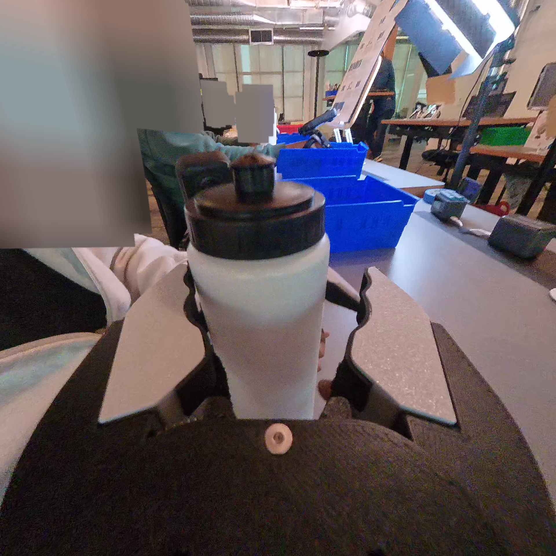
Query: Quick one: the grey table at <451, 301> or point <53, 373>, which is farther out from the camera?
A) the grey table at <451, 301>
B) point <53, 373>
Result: A
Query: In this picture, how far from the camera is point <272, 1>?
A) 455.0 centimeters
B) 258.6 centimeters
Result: A
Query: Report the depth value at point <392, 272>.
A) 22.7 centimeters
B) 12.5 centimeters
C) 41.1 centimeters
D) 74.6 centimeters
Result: C
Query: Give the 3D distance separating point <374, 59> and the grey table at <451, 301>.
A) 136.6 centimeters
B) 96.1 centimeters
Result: B
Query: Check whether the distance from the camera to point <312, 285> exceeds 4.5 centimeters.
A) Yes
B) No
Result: A
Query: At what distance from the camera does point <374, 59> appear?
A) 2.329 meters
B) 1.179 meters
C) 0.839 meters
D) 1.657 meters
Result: C
